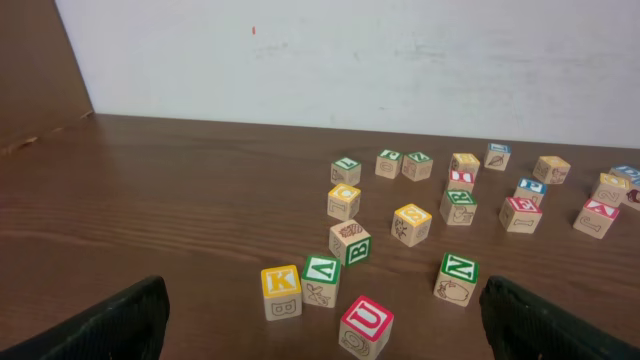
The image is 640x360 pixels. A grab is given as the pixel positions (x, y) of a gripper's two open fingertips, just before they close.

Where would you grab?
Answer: [[425, 274], [483, 297]]

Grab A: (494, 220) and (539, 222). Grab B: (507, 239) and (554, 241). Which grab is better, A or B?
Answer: A

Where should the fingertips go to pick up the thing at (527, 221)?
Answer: [[487, 220], [552, 231]]

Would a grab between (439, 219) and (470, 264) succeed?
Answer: No

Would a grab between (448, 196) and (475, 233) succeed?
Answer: Yes

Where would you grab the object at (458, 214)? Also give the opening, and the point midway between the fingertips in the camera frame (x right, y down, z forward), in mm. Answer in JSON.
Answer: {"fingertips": [[434, 213], [476, 214]], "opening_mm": 51, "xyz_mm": [160, 40, 388]}

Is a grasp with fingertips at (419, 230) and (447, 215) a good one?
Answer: No

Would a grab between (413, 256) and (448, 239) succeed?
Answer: No

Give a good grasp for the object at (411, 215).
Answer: [[383, 218], [437, 245]]

